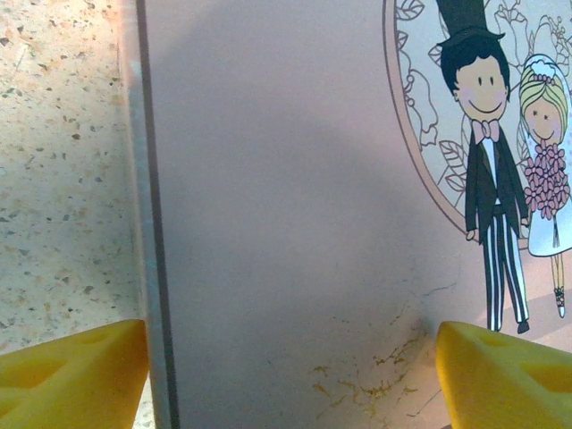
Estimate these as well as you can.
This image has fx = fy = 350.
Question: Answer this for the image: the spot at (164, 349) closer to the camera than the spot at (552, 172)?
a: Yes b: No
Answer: a

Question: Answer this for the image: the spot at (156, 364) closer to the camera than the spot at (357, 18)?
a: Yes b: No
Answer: a

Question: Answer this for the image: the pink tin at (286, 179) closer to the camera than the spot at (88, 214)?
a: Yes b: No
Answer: a

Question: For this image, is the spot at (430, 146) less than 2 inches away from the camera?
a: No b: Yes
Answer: a

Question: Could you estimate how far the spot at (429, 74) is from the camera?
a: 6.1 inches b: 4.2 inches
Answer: b

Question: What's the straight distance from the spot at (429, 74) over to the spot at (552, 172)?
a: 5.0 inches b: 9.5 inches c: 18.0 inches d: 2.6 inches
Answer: d

